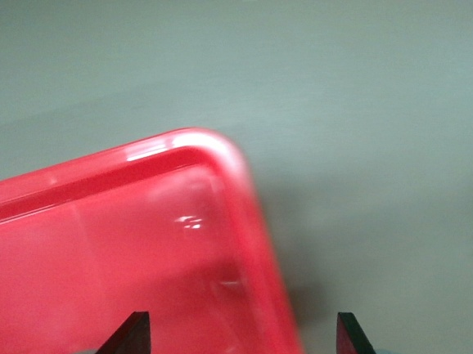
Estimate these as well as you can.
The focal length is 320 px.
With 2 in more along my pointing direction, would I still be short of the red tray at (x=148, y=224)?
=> Yes
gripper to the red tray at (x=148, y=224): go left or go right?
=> left
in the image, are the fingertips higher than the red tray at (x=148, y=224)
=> No
